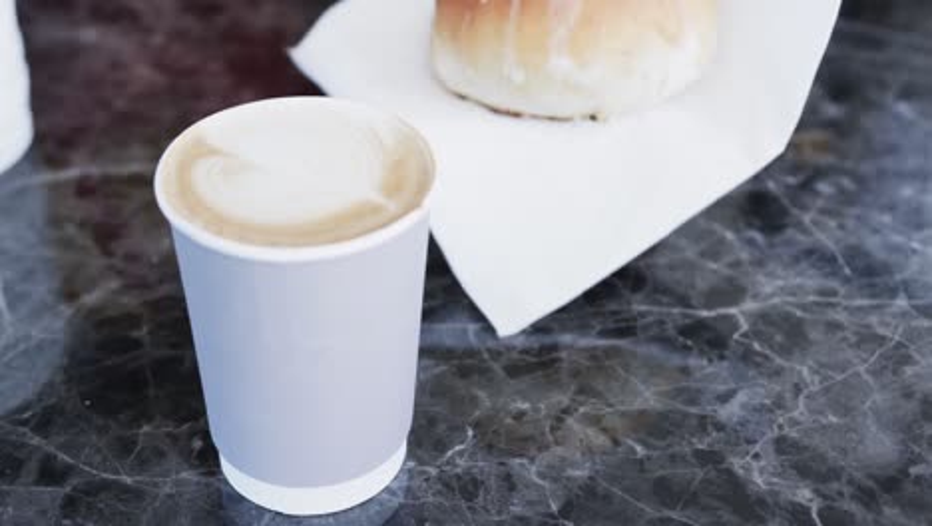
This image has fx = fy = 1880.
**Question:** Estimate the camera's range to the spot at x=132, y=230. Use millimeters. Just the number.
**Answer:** 751

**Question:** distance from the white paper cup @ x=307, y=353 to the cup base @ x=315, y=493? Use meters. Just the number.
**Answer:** 0.064

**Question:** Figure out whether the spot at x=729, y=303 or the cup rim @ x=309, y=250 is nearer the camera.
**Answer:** cup rim @ x=309, y=250

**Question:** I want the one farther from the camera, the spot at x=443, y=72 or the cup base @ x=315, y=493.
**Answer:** spot at x=443, y=72

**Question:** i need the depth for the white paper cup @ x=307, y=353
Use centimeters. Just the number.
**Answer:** 56.6

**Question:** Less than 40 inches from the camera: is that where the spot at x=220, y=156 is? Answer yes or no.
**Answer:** yes

